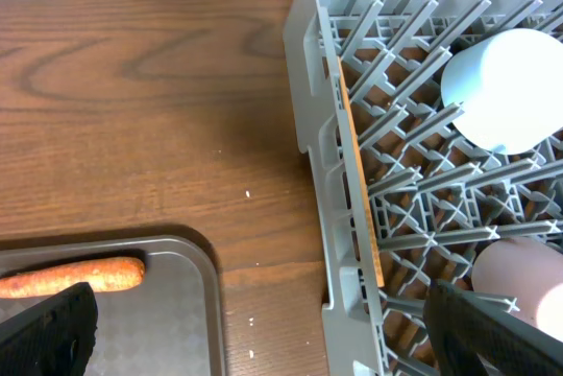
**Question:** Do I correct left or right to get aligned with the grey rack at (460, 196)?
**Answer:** right

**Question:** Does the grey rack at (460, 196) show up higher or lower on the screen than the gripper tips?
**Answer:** higher

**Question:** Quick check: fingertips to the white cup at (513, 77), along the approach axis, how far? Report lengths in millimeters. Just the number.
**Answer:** 230

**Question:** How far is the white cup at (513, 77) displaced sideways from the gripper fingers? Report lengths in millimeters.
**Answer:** 222 to the right

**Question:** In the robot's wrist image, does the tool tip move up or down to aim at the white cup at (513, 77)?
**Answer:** up

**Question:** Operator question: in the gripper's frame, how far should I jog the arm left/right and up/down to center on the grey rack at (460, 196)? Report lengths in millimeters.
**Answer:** 213 to the right and 83 down

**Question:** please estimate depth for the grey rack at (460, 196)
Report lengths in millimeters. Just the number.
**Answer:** 347

